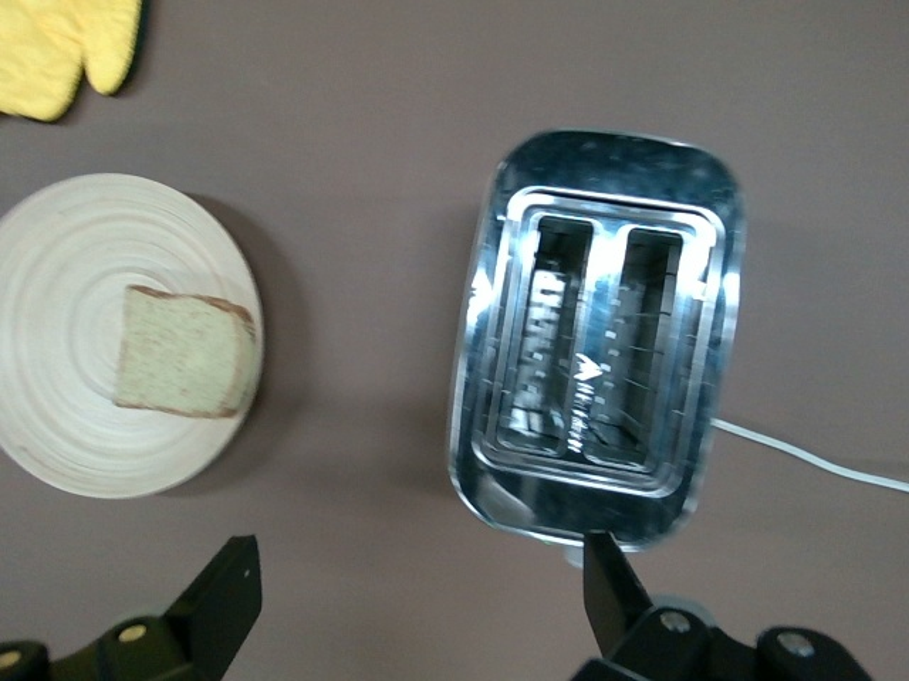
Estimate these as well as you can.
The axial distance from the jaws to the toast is 0.34 m.
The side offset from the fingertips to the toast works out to 0.24 m to the left.
